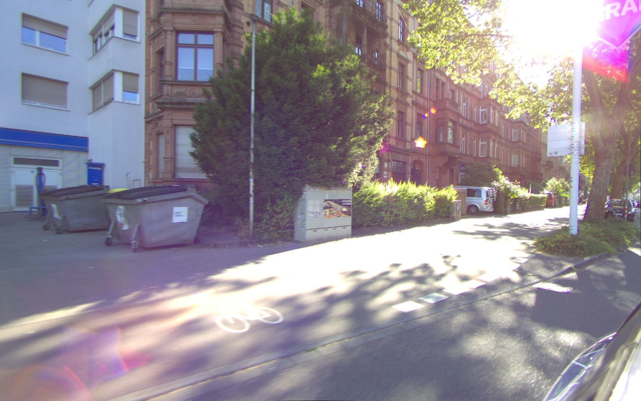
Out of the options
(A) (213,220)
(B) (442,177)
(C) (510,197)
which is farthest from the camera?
(B) (442,177)

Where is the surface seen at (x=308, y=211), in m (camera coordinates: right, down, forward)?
(-0.21, 0.39, 8.98)

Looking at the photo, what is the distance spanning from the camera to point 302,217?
29.7ft

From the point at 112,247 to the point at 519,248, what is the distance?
1019cm

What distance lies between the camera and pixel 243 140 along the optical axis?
8574 millimetres

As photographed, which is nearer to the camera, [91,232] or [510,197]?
[91,232]

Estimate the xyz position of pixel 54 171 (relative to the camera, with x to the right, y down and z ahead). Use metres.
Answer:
(-13.60, -1.28, 17.25)

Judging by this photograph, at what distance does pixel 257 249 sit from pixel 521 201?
27.4 m

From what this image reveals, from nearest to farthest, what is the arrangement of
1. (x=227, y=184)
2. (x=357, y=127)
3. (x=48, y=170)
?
1. (x=227, y=184)
2. (x=357, y=127)
3. (x=48, y=170)

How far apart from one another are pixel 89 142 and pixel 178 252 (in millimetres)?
14774

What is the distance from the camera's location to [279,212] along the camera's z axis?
906 centimetres

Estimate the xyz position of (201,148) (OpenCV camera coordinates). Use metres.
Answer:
(-3.22, -1.30, 9.28)

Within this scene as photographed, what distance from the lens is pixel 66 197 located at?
9903 millimetres

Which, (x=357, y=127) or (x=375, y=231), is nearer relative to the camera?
(x=357, y=127)

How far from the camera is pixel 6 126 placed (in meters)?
15.7

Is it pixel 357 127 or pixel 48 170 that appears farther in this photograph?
pixel 48 170

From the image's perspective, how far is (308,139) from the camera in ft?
30.1

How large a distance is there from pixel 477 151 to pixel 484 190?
679 inches

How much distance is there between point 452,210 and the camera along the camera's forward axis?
17.5m

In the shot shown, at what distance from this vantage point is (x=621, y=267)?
7.38m

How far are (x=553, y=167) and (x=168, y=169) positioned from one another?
88.9 m

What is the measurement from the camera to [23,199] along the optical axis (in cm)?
1637

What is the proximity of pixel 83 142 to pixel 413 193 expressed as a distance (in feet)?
56.9
